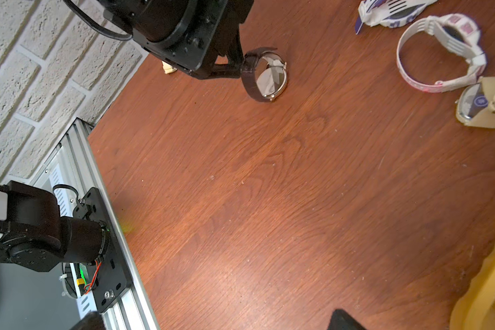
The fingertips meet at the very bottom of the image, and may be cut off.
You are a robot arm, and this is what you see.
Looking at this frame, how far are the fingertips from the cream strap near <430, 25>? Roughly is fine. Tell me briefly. That's about 11 inches.
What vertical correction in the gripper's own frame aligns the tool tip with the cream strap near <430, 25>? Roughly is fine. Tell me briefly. Move 5 inches up.
